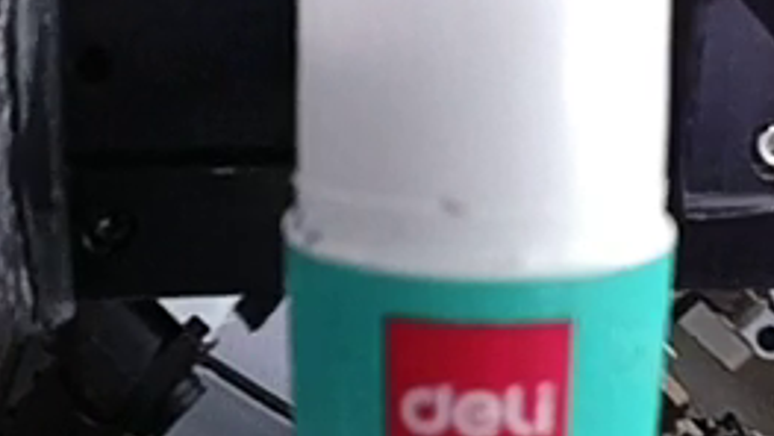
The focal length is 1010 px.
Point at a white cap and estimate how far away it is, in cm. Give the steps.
Location: (484, 86)
Opposite edges: (300, 113), (665, 109)
Apparent size = √((665 - 300)² + (113 - 109)²) = 365 px
Physical size ≈ 2.0 cm
Depth = focal length × physical size / apparent size = 1010 × 2.0 / 365 = 5.5 cm
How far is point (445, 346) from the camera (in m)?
0.053
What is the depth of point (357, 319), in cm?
5.5
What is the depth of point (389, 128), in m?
0.052
